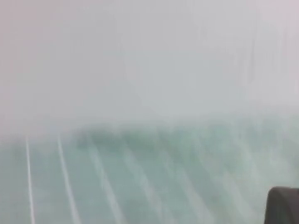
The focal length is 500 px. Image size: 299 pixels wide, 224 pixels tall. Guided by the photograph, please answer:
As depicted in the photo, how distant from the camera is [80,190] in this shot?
65.4 cm

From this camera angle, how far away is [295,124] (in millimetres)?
852

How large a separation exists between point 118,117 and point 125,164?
90 millimetres

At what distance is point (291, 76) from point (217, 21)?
0.552ft

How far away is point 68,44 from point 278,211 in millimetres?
638

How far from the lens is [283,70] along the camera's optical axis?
835mm

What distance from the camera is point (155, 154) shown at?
2.492ft

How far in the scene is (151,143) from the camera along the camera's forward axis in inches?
31.42

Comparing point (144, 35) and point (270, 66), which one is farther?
point (270, 66)

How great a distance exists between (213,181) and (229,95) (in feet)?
0.660

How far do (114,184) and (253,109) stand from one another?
0.297 m

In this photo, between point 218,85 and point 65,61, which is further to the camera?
point 218,85

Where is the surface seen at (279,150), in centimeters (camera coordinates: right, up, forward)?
(19.2, -5.7, 76.6)

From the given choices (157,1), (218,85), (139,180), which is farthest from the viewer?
(218,85)

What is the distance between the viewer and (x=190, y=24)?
29.85 inches

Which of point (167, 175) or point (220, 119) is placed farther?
point (220, 119)

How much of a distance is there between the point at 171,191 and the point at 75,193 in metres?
0.124

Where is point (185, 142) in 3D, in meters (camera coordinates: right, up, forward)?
(0.057, -0.048, 0.805)

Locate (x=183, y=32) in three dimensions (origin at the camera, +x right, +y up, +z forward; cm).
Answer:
(5.1, 12.0, 76.0)

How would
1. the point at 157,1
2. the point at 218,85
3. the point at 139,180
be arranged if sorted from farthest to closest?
the point at 218,85, the point at 157,1, the point at 139,180

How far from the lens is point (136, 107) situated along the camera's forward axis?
31.06 inches

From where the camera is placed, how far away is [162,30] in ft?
2.459

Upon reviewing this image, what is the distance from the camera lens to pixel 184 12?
746mm
